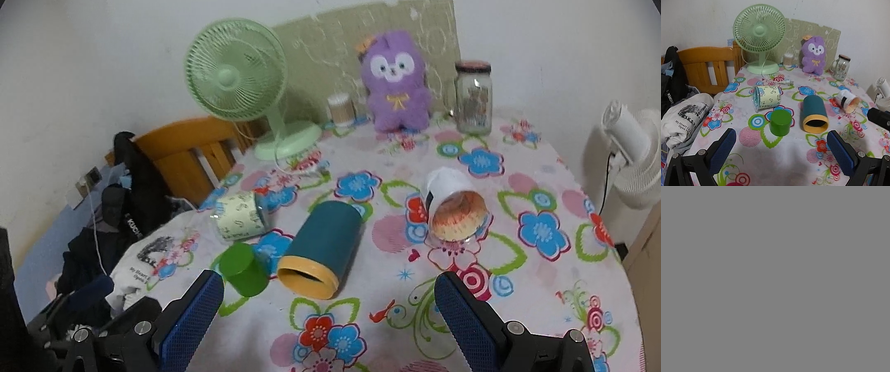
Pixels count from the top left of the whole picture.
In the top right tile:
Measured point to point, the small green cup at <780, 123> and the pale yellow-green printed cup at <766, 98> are 87 millimetres apart.
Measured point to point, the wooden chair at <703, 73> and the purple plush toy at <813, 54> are 752 millimetres apart.
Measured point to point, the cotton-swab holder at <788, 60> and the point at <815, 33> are 236 millimetres apart.
